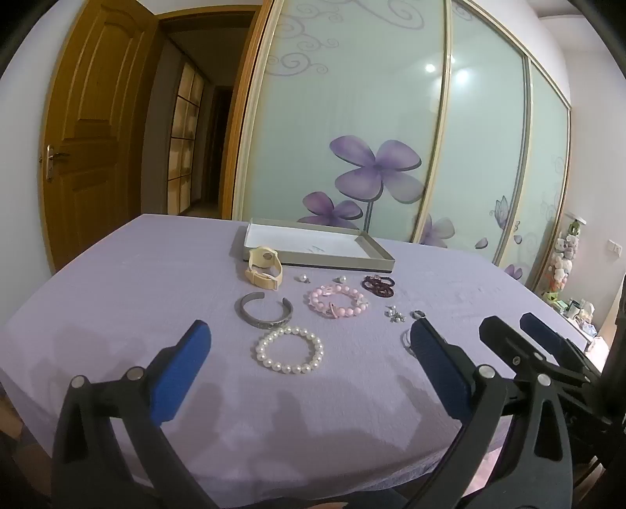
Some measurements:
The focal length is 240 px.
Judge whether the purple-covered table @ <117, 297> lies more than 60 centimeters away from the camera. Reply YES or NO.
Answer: NO
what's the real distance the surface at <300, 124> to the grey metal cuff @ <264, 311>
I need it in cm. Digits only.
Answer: 78.4
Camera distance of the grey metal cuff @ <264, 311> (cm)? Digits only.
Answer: 29.6
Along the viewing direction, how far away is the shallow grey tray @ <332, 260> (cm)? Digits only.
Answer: 43.8
